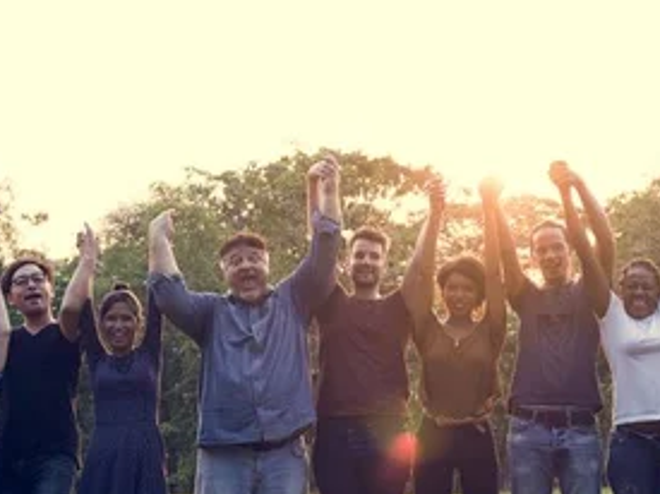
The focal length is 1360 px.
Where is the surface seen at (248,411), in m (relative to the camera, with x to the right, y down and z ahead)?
(-0.49, 0.99, 8.24)

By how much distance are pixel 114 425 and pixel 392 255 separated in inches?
1120

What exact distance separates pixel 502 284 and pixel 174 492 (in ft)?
118

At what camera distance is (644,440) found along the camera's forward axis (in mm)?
8059

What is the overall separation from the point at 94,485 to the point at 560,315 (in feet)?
9.87

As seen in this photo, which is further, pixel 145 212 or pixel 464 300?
pixel 145 212

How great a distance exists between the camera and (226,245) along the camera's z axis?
28.3 ft

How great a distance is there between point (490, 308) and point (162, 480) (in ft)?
7.48

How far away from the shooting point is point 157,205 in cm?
4613

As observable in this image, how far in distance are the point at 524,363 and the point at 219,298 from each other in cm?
194

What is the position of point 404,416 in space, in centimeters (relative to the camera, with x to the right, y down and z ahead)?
(46, 105, 836)

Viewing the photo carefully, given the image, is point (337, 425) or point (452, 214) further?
point (452, 214)

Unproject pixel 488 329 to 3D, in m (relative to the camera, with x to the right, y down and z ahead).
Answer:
(0.98, 0.51, 8.38)

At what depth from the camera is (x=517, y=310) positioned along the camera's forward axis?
857 centimetres

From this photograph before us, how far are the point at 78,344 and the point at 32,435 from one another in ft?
2.07

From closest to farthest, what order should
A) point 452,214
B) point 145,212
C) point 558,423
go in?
point 558,423
point 452,214
point 145,212

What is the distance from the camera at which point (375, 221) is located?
38748 millimetres

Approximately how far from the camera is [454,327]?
845cm

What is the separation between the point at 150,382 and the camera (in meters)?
8.42

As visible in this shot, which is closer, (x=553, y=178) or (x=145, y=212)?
(x=553, y=178)

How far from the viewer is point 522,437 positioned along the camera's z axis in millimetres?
8157

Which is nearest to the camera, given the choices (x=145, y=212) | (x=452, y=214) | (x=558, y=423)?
(x=558, y=423)

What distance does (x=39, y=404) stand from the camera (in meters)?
8.57
